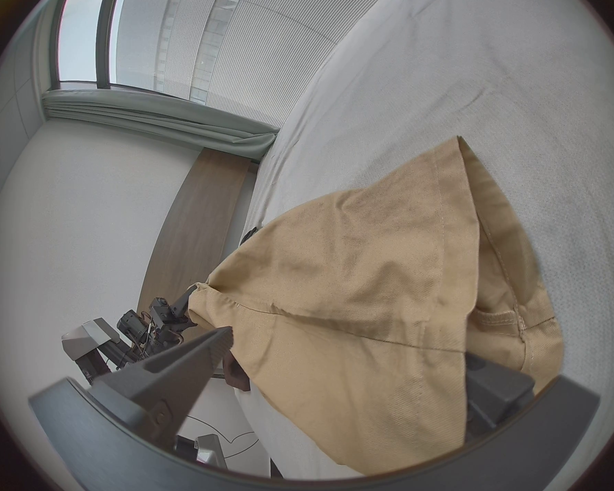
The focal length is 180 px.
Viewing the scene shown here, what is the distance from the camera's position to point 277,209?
49.2 centimetres

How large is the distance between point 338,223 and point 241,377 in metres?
0.470

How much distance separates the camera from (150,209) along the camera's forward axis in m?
0.877

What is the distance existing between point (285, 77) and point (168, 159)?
99.8 centimetres

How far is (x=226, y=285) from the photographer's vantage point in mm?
279

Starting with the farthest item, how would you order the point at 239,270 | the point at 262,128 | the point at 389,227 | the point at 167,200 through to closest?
the point at 262,128, the point at 167,200, the point at 239,270, the point at 389,227

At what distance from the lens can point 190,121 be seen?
35.89 inches

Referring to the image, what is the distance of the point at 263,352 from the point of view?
17.6 centimetres

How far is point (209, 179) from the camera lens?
1.094 metres

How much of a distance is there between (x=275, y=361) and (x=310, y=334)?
5.9 centimetres

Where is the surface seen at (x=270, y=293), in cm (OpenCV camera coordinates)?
(-4.3, 5.7, 20.5)

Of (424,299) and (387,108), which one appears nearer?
(424,299)

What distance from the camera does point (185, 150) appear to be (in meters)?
1.119

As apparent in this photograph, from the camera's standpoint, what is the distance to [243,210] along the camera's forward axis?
1.166 m

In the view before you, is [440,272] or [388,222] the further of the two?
[388,222]

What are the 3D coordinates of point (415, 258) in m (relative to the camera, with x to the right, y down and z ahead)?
(0.055, 0.007, 0.080)

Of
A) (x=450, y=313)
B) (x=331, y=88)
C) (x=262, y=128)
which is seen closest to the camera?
(x=450, y=313)

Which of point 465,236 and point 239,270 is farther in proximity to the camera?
point 239,270

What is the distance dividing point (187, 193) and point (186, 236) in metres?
0.296

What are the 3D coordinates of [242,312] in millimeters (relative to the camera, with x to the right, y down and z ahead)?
(-88, 91, 228)

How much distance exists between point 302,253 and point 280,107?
1.300 metres

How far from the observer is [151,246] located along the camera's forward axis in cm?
82.0

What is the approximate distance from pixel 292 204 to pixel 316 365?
1.075 ft
